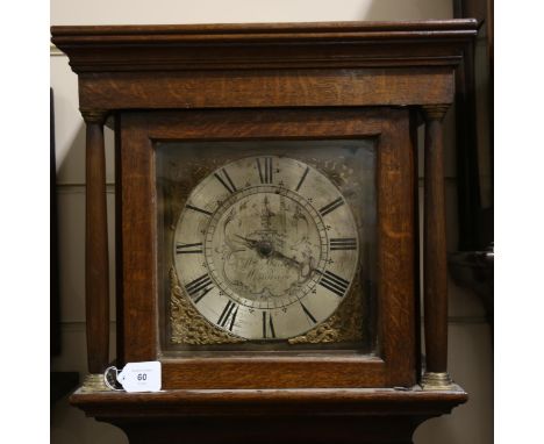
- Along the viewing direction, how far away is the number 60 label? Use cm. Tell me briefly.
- I'd estimate 98.0 centimeters.
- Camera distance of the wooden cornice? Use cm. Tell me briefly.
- Looks like 97.7 centimeters.
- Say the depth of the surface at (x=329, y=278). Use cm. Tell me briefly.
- I'd estimate 100.7 centimeters.
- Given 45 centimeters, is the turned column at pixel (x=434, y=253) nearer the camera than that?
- no
